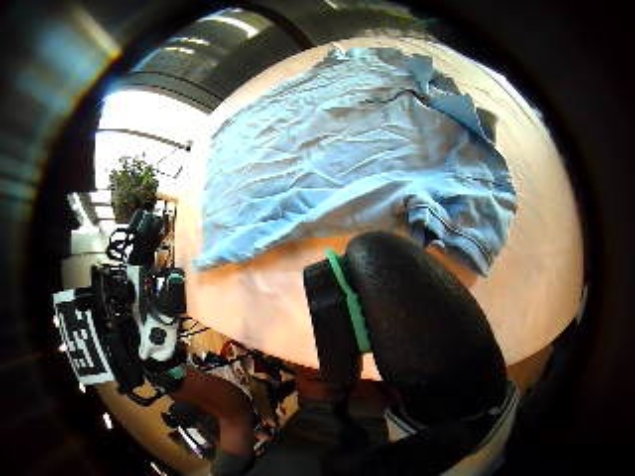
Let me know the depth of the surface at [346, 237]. About 16 cm.
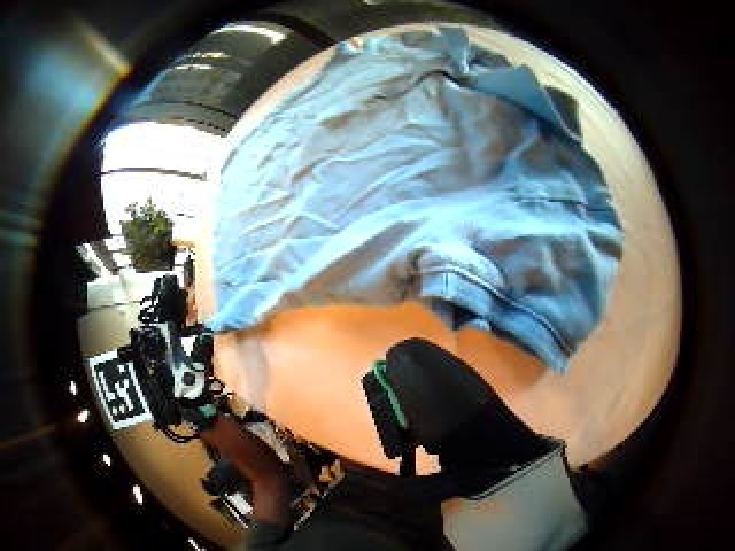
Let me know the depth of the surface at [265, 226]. About 20 cm.
